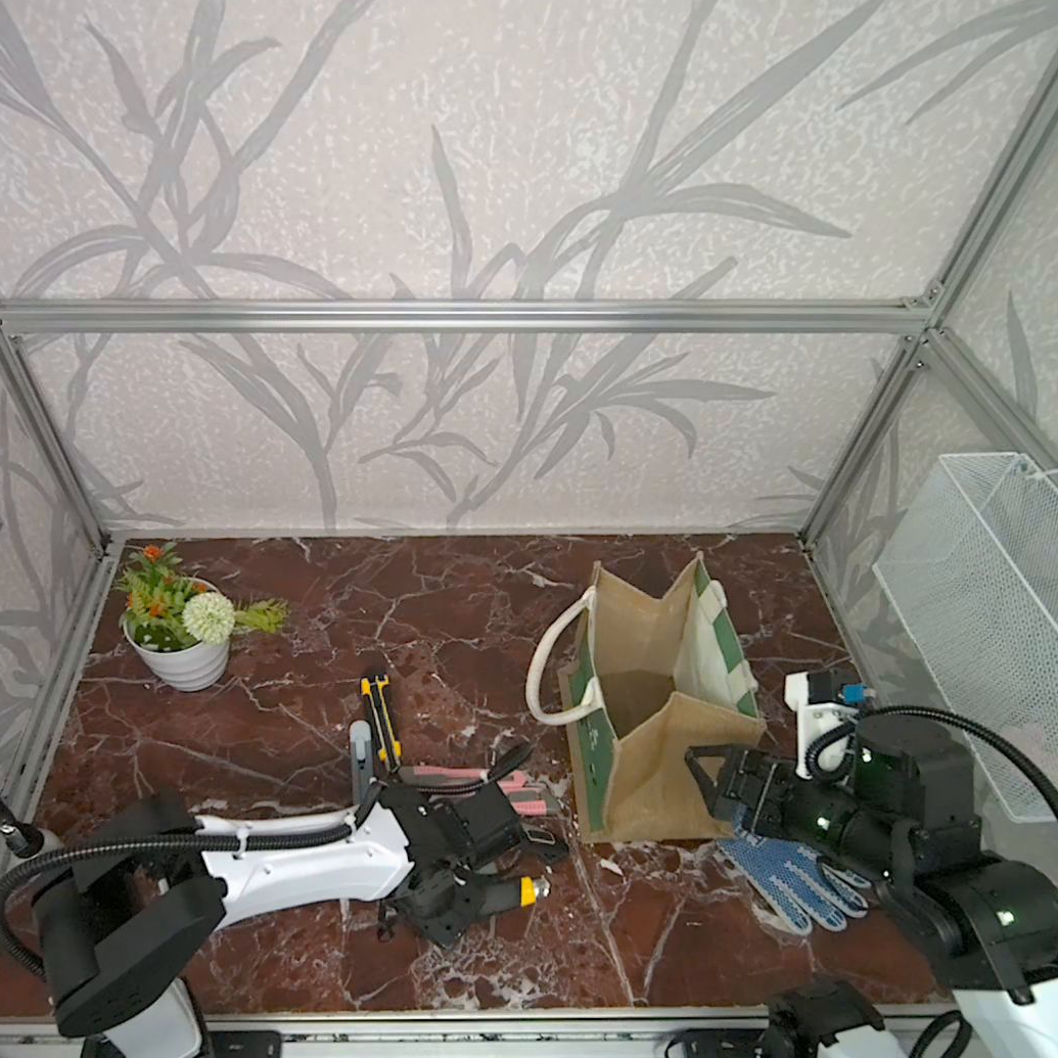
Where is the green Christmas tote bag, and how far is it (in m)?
(637, 682), 1.018 m
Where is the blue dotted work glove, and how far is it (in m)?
(806, 889), 0.866 m
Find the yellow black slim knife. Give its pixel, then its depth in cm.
(388, 746), 98.1 cm
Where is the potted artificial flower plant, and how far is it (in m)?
(183, 627), 0.934 m
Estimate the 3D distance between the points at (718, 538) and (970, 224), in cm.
51.8
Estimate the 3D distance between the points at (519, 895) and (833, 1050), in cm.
32.4
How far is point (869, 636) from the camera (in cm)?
114.3
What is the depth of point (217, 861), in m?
0.471
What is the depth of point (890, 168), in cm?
84.8
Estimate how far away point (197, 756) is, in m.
0.981
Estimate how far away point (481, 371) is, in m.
1.054
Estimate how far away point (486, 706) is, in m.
1.030
